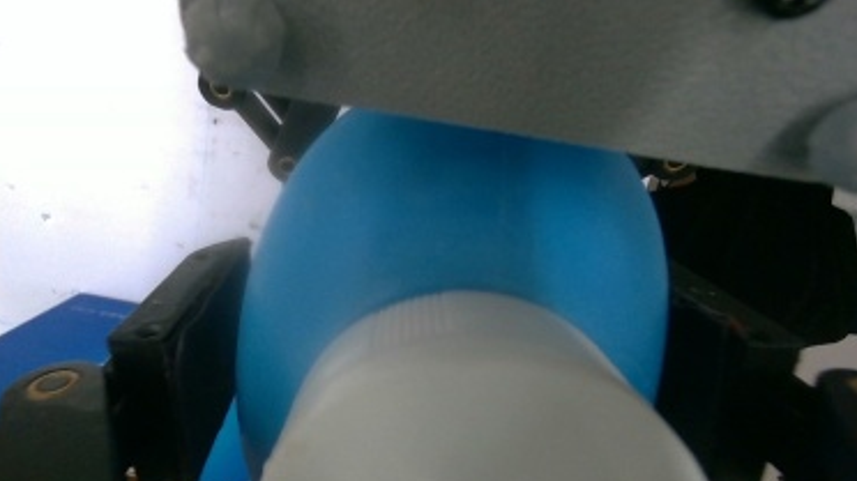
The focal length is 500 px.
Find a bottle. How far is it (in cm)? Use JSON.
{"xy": [454, 334], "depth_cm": 5.6}
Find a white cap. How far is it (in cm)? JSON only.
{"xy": [466, 413], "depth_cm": 4.7}
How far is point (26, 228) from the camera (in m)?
0.367
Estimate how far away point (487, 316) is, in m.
0.060
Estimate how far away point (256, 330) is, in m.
0.078
